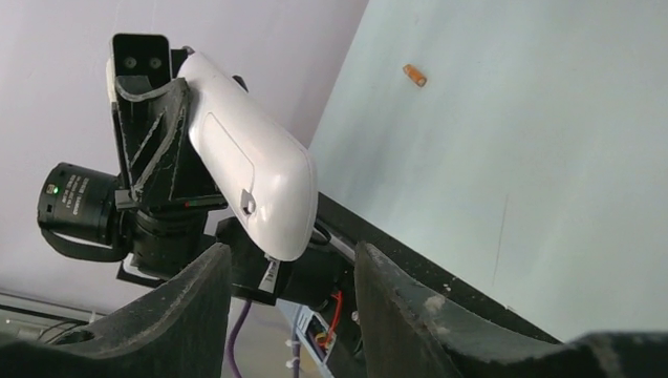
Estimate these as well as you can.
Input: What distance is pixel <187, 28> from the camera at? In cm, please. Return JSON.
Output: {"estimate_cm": 68.2}
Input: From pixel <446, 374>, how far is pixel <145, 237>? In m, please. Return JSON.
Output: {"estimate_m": 0.309}
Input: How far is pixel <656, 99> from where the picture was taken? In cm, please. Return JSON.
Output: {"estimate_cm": 27.3}
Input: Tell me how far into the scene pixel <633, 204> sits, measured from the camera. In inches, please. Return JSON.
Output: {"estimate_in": 10.3}
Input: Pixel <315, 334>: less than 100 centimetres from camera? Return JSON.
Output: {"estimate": true}
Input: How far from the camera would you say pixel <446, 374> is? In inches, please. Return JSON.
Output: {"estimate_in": 2.4}
